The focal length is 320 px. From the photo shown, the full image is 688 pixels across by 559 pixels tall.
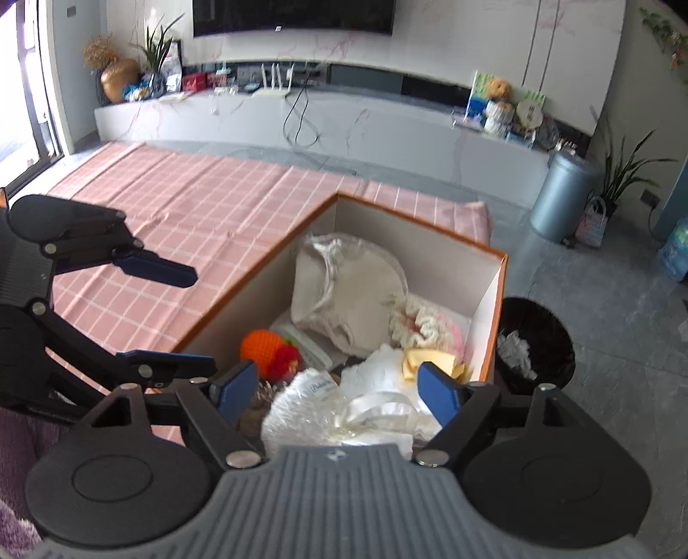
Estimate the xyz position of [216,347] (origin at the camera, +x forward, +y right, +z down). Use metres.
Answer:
(0.258, -0.104, 0.049)

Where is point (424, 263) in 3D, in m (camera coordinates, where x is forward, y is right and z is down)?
(0.376, 0.102, -0.032)

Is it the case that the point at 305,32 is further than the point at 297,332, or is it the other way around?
the point at 305,32

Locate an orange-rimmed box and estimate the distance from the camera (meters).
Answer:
(494,251), 0.323 meters

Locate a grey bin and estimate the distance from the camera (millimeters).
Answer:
(563, 193), 1117 millimeters

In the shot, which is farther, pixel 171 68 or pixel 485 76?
pixel 171 68

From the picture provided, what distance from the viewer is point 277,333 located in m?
0.291

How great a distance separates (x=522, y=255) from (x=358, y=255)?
3.720 feet

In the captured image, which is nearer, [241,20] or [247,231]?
[247,231]

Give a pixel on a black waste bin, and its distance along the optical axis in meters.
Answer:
(537, 344), 0.672 meters

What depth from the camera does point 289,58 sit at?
1.479 m

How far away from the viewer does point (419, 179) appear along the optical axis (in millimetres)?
1519

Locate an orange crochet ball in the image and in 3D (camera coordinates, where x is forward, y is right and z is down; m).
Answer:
(260,344), at (0.265, -0.066, 0.046)

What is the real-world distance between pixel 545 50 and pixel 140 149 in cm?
180.6

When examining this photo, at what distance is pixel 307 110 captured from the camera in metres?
1.450

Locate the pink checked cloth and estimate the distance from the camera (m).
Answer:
[193, 215], 0.516 m

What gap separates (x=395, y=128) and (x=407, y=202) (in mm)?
1028

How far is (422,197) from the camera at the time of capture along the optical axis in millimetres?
596

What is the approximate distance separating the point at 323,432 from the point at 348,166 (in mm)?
1541

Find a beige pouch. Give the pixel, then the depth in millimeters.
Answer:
(344, 292), 318 millimeters

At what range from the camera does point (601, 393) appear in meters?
0.748

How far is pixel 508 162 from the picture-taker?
131.3 centimetres

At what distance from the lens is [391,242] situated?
14.89 inches
